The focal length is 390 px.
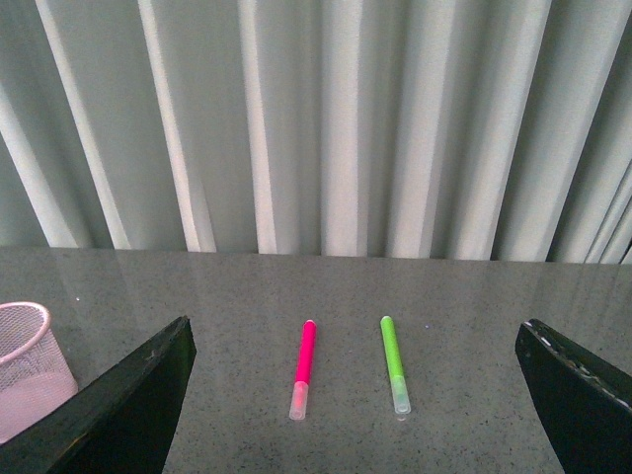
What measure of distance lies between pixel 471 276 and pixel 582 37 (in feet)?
1.124

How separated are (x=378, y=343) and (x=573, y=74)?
0.424 metres

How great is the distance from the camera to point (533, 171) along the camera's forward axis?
1.884ft

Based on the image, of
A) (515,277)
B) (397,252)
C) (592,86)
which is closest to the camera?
(592,86)

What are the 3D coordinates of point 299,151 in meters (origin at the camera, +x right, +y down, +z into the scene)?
(-0.026, -0.142, 0.618)

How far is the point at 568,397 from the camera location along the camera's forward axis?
3.16 inches

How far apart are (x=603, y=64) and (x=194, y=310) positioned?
2.000 feet

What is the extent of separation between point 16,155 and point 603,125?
33.58 inches

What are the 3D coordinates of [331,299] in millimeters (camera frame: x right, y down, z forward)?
(21, 82, 557)

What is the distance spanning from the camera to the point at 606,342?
18.84 inches

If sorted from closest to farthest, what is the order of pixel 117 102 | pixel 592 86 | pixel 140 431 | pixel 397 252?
pixel 140 431 < pixel 592 86 < pixel 117 102 < pixel 397 252

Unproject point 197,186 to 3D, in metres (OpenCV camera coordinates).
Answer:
(-0.187, -0.088, 0.620)

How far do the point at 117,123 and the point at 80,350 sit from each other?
0.321 m

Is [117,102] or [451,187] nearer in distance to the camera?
[117,102]

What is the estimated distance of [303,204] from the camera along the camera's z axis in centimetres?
66.8

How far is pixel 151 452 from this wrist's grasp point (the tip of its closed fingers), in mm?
51

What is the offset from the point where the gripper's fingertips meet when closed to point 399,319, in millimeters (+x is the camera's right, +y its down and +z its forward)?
(101, 79, 415)

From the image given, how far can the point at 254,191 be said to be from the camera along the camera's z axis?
0.623 m

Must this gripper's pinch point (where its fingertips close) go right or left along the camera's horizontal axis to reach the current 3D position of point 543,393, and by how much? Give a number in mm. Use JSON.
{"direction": "right", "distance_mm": 43}

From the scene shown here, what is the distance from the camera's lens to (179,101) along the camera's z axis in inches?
21.41

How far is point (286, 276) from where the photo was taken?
61.2cm

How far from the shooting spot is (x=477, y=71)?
0.539 meters

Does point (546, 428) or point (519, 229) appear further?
point (519, 229)

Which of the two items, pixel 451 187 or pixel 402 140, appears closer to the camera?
pixel 402 140

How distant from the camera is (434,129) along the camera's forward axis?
0.549 m

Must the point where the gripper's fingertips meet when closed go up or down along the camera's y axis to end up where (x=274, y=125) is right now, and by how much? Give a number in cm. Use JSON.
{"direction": "up", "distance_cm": 19.0}

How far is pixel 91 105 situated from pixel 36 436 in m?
0.593
